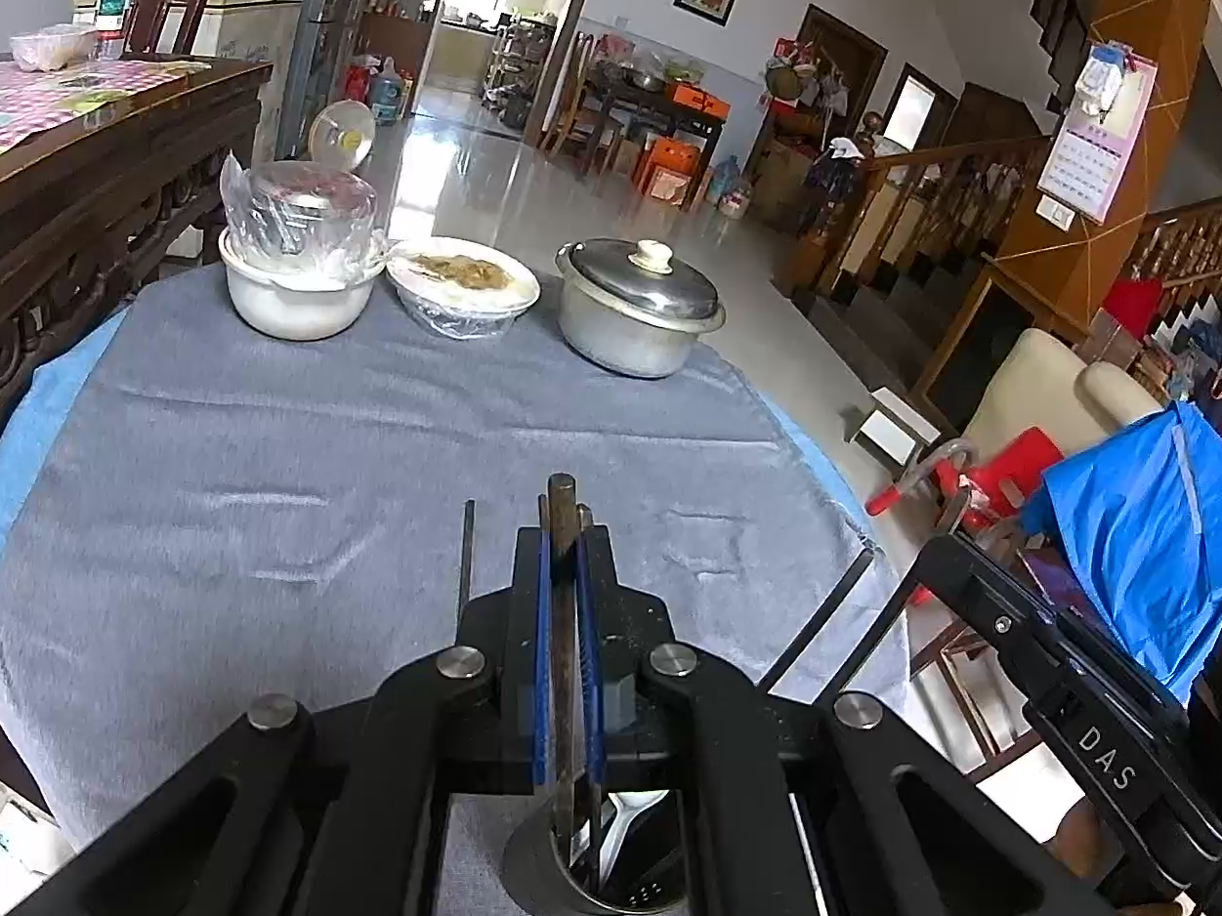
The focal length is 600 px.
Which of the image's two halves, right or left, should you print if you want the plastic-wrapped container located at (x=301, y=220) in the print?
Left
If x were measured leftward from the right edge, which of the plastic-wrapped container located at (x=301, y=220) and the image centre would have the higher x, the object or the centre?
The object
